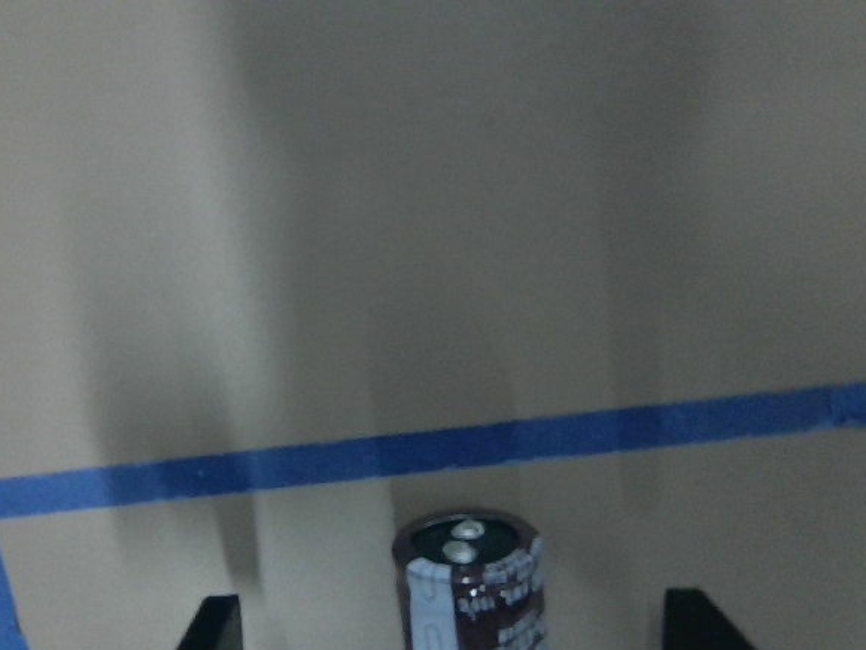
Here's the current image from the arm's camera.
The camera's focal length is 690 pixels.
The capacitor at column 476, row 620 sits 8 millimetres from the gripper's fingertips.
